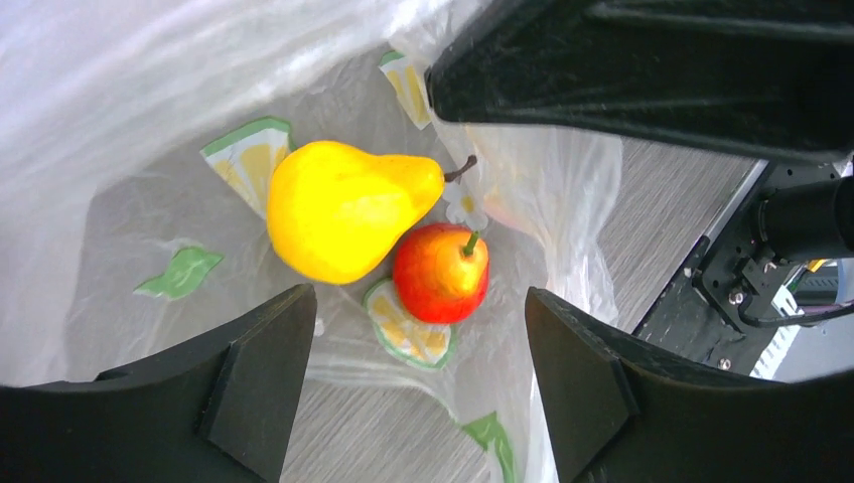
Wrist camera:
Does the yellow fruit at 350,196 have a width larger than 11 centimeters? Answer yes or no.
No
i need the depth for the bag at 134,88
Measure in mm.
It's about 244 millimeters away.
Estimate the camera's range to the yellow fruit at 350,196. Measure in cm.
It's roughly 20.9 centimeters from the lens.
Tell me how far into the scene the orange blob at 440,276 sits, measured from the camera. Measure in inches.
Somewhere near 8.7 inches.
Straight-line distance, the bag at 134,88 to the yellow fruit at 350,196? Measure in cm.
Somewhere around 14.9 centimeters.
